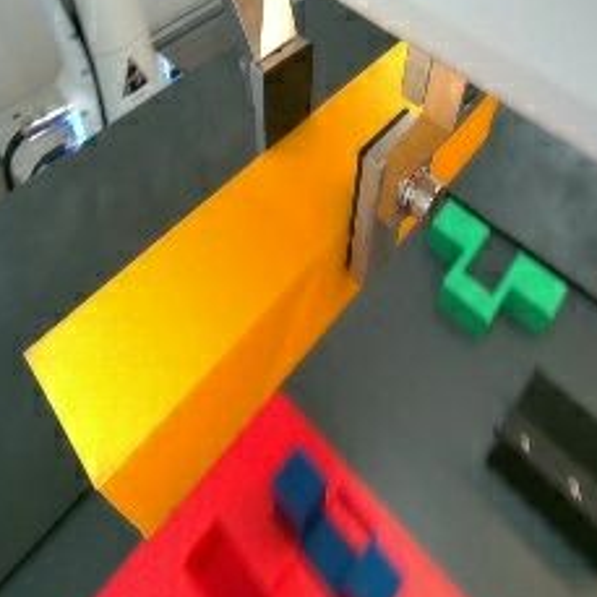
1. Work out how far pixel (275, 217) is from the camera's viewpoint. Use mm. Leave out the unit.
142
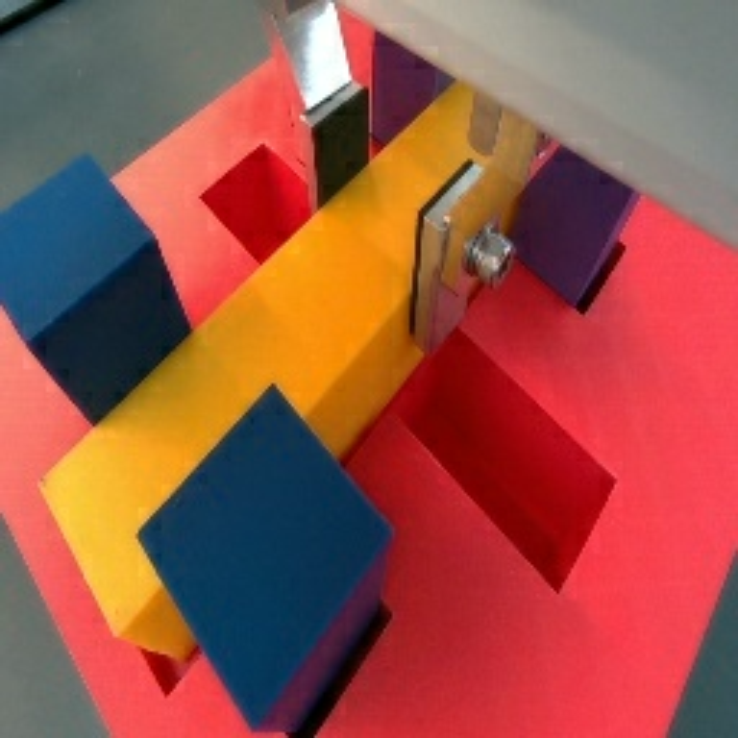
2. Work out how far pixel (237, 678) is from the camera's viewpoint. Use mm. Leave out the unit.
67
